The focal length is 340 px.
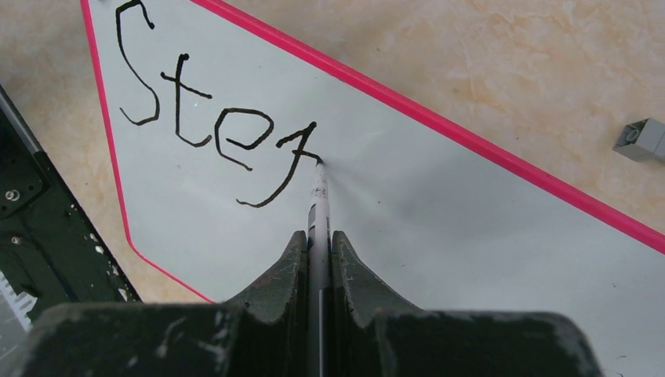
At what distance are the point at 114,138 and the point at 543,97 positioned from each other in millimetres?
428

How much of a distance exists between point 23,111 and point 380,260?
487mm

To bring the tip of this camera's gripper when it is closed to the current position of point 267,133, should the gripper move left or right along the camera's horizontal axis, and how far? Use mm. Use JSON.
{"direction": "left", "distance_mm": 33}

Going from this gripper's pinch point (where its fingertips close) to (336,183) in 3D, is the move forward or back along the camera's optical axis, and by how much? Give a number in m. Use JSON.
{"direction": "forward", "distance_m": 0.045}

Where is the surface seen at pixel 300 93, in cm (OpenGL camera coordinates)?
(-1.6, 4.9, -16.9)

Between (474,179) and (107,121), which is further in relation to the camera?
(107,121)

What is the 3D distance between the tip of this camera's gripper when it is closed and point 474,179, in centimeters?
7.4

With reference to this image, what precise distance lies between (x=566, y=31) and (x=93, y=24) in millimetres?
456

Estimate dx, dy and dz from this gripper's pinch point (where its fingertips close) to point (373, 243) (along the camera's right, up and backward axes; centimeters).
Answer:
(2.9, -1.2, -6.0)

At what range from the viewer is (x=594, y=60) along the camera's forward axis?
378mm

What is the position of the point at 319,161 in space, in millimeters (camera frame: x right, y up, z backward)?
(-8, 17, -189)

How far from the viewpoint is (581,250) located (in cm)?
15.5

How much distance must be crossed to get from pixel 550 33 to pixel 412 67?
0.16 meters

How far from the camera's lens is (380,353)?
31mm

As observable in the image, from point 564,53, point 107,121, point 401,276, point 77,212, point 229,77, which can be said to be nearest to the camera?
point 229,77

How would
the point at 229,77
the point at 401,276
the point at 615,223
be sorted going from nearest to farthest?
1. the point at 615,223
2. the point at 229,77
3. the point at 401,276

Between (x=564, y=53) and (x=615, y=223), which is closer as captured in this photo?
(x=615, y=223)

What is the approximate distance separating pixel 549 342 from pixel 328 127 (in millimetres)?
152

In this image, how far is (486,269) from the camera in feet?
0.61

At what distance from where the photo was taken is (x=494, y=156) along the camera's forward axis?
0.482ft

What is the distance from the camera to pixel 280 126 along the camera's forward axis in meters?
0.19

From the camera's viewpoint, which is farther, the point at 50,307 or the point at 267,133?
the point at 50,307

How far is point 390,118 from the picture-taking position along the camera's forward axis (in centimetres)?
15.7

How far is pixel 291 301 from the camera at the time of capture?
7.2cm

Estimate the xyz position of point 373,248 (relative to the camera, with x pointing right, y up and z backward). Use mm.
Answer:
(25, -36, -212)

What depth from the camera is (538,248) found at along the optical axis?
0.16 metres

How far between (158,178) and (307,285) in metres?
0.23
